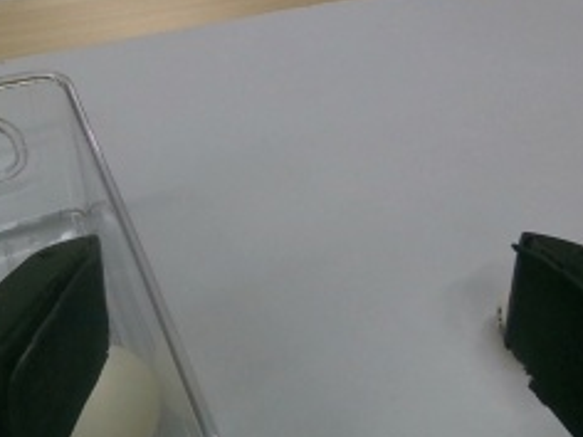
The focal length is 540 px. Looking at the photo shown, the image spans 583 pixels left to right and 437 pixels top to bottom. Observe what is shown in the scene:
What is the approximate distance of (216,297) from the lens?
0.222 metres

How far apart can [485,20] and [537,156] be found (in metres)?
0.137

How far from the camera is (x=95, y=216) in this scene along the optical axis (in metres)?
0.236

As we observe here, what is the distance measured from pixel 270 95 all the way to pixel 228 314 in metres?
0.143

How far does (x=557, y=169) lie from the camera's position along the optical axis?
12.11 inches

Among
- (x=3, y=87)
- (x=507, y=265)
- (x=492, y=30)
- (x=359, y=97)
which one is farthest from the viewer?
(x=492, y=30)

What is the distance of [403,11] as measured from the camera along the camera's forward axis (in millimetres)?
388

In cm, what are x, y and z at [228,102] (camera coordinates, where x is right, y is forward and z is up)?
(-3.6, 29.9, 6.5)

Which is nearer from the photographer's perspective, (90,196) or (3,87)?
(3,87)

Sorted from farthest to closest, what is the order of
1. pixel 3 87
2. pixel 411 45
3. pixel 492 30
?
pixel 492 30, pixel 411 45, pixel 3 87

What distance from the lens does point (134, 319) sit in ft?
0.688

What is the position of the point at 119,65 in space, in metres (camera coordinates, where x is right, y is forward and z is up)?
(-0.099, 0.303, 0.088)

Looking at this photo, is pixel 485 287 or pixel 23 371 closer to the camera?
pixel 23 371

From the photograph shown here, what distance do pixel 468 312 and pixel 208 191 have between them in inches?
5.12

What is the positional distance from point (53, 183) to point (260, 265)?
9.5 cm

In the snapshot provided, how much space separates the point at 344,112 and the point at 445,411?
0.558 ft

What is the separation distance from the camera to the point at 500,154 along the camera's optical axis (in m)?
0.308

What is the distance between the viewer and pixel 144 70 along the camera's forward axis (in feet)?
0.997

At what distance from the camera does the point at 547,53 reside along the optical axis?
1.258ft

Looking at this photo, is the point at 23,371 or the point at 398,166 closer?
the point at 23,371

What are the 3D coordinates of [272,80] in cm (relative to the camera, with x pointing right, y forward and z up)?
(-1.2, 31.7, 8.1)

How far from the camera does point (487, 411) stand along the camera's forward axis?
0.694ft

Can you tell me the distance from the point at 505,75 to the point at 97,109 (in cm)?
25.5
